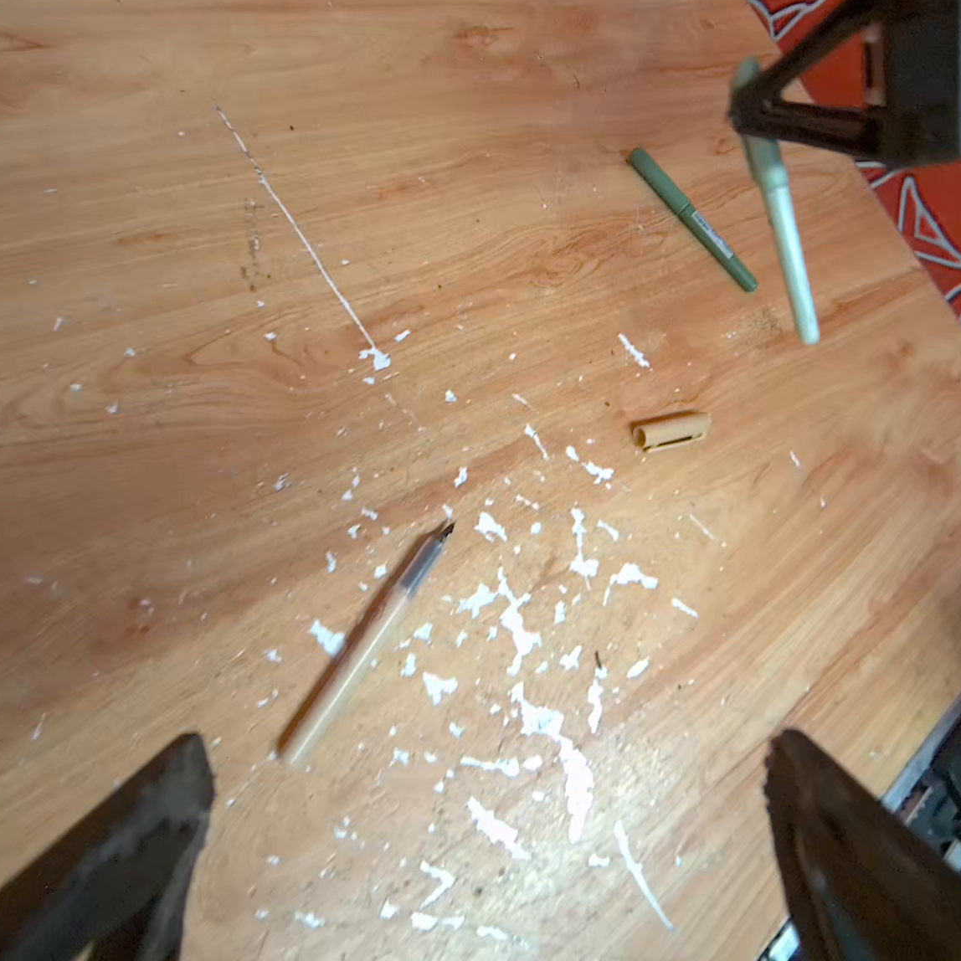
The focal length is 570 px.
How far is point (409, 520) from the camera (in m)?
0.294
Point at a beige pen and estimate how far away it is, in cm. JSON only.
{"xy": [330, 697], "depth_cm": 24.7}
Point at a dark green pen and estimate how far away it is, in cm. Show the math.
Location: (642, 160)
Edge pixels: (633, 152), (755, 288)
Apparent span = √((755 − 633)² + (288 − 152)²) = 183 px
Real span ≈ 13.8 cm
Distance from the camera = focal length × real span ÷ apparent span = 570 × 13.8 ÷ 183 = 43.0 cm
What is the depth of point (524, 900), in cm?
25.5
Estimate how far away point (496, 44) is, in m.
0.439
